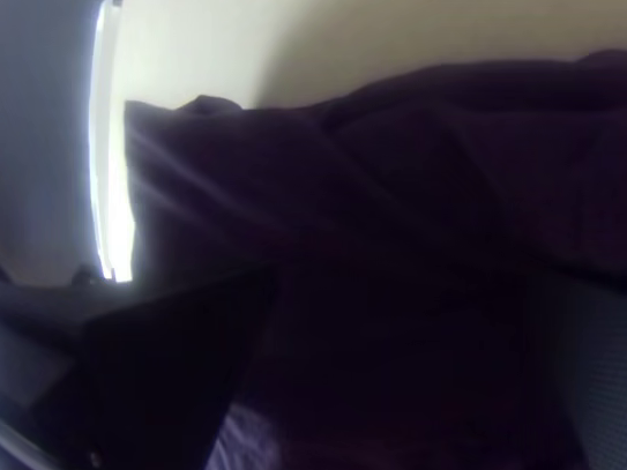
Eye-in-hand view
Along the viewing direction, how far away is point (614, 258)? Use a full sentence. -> In this image, the depth of point (614, 258) is roughly 2.6 inches.
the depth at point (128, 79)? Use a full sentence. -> The camera is separated from point (128, 79) by 14.8 inches.
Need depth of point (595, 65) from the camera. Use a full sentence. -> Measured from the camera, point (595, 65) is 2.7 inches away.
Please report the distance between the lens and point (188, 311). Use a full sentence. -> The camera is separated from point (188, 311) by 2.9 inches.
